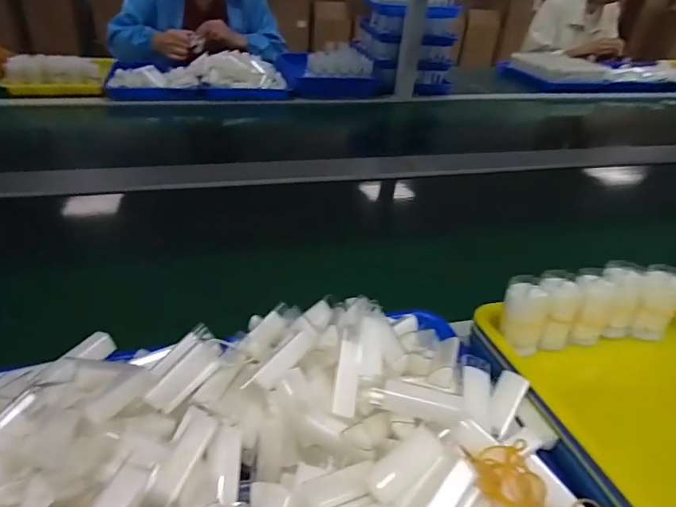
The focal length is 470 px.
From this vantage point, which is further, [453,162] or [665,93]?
[665,93]

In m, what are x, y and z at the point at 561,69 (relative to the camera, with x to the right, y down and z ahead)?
(0.713, -0.589, 1.544)

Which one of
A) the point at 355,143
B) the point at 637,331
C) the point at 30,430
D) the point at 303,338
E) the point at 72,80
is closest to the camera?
the point at 30,430

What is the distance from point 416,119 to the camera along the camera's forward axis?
1.40 meters

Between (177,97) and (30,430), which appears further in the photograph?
(177,97)

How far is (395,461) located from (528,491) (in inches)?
3.78

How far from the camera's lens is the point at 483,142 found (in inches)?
95.98

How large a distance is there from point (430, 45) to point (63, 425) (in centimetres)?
128.8

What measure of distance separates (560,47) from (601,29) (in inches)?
8.16

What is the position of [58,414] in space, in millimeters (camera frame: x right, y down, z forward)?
(-182, 105, 292)

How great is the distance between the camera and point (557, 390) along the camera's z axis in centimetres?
56.0

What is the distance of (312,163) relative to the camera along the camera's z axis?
1.25 metres

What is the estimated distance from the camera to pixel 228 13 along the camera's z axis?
1502 mm

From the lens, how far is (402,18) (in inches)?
48.26

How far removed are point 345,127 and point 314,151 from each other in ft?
0.47

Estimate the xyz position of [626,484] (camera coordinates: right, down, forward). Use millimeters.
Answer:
(301, 242, 509)

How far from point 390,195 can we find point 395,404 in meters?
1.21

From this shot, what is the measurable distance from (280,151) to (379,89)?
52.7 centimetres

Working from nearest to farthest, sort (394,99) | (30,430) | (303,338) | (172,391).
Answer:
(30,430) < (172,391) < (303,338) < (394,99)

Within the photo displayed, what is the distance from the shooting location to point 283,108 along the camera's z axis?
1.59 metres

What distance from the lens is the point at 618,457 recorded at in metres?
0.51

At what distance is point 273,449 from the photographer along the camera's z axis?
0.34 m

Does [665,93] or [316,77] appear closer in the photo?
[316,77]
